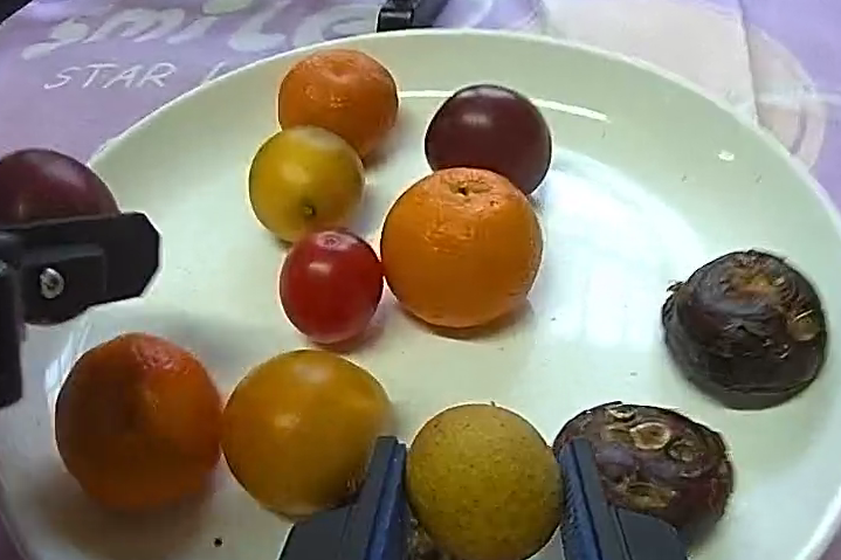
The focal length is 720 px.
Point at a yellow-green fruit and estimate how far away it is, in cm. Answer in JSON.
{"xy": [483, 475], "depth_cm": 10.5}
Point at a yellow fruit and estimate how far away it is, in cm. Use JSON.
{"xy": [308, 174], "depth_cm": 21.2}
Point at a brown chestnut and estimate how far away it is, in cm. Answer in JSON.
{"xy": [744, 322], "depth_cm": 17.5}
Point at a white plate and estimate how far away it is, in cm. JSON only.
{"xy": [659, 185], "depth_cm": 24.4}
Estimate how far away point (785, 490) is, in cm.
15.3
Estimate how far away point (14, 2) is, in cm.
43.2
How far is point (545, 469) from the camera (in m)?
0.109
